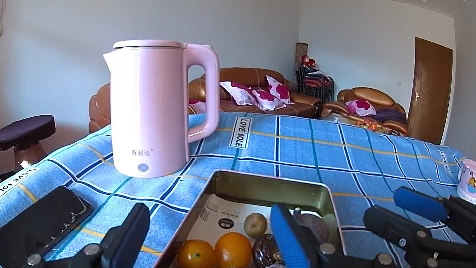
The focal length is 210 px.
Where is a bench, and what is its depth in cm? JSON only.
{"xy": [337, 156], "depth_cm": 37.8}
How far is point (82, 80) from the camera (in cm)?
175.5
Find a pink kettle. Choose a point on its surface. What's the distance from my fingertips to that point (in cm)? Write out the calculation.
Where the fingertips would meet: at (208, 206), depth ≈ 13.1 cm
Pink kettle: at (159, 111), depth ≈ 31.4 cm
Forward = object depth - fingertip depth = 31.4 - 13.1 = 18.3 cm
Right of the fingertips ≈ -7.5 cm
Down from the fingertips ≈ -9.5 cm
Straight-line distance = √(forward² + right² + down²) = √(18.3² + (-7.5)² + (-9.5)²) = 21.9 cm
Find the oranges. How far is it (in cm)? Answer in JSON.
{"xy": [219, 253], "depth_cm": 17.3}
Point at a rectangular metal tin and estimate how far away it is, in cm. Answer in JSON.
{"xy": [268, 186], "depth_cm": 26.2}
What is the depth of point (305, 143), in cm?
41.3
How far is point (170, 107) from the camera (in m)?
0.323
